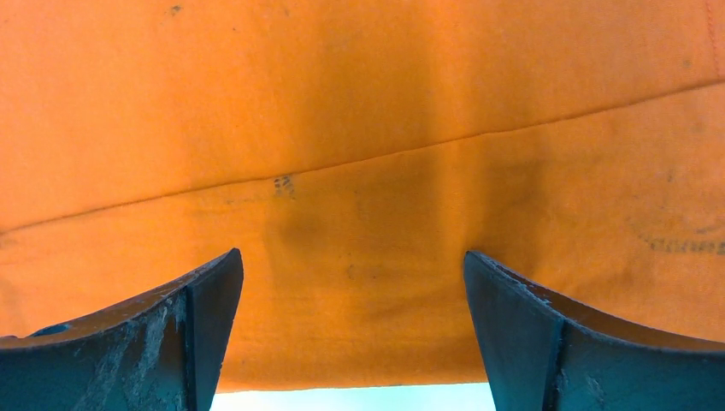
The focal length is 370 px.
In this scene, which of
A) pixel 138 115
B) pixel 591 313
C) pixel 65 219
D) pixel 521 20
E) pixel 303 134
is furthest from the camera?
pixel 65 219

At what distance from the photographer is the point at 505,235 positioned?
0.143 metres

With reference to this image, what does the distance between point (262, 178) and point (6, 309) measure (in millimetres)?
206

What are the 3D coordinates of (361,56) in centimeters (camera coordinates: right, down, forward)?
(-0.1, -6.0, 14.7)

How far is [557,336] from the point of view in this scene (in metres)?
0.080

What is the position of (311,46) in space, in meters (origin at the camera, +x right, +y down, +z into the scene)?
(-0.021, -0.066, 0.151)

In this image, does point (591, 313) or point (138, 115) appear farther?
point (138, 115)

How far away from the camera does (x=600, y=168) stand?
0.132m

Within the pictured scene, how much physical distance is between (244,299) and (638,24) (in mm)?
191

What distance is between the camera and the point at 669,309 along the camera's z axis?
0.133 m

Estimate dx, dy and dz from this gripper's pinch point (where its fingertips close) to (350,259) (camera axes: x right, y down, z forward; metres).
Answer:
(-0.002, 0.002, 0.011)

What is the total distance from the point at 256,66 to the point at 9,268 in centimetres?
20.7

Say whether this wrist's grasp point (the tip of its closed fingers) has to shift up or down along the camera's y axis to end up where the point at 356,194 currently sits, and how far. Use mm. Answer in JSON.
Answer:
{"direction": "up", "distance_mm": 26}

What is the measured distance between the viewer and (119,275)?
0.200 metres

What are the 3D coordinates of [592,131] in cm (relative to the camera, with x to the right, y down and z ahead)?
(8.2, -2.7, 13.1)

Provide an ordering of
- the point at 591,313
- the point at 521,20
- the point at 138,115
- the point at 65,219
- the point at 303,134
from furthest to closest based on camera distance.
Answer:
the point at 65,219, the point at 138,115, the point at 303,134, the point at 521,20, the point at 591,313

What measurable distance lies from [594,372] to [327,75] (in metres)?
0.132

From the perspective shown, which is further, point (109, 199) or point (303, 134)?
point (109, 199)

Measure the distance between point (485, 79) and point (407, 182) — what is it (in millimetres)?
48

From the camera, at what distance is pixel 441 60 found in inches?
5.48

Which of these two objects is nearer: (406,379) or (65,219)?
(406,379)

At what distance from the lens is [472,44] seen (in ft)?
0.445

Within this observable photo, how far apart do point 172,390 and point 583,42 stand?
165mm

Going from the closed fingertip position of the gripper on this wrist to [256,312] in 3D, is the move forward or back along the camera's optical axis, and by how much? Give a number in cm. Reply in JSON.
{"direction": "forward", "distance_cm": 2.9}

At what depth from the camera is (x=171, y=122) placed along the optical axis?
0.574 ft

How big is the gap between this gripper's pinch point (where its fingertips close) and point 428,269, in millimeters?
32

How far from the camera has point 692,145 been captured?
123mm
